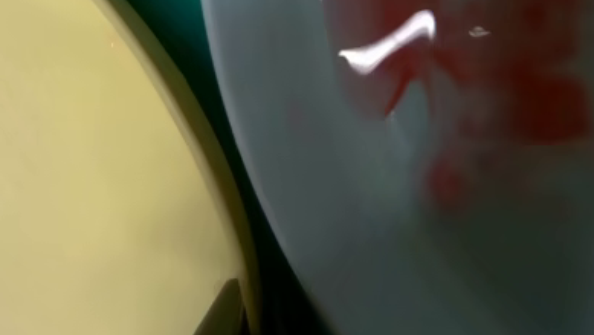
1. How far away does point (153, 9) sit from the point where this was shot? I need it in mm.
85 mm
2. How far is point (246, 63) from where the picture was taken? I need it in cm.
8.4 cm
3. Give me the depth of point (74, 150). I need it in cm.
9.9 cm
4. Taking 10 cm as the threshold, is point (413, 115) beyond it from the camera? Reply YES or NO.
NO
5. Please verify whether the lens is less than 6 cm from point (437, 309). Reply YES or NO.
NO
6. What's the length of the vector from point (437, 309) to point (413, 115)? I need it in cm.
3.3 cm
